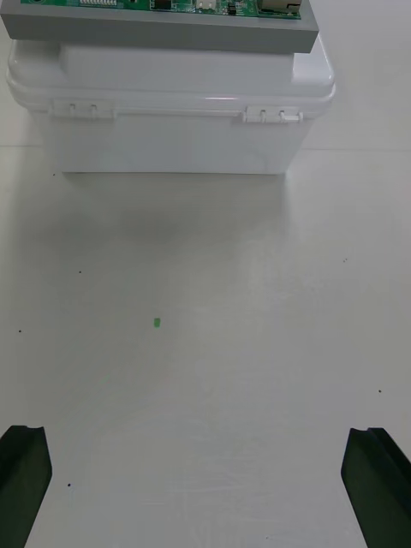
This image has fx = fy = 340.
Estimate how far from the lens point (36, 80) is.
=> 23.6 centimeters
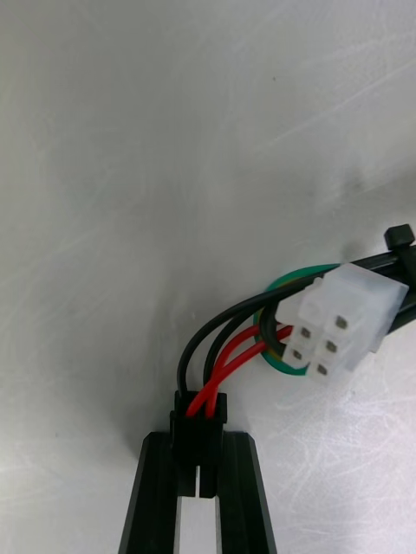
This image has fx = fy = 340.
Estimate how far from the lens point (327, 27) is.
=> 6.6 centimeters
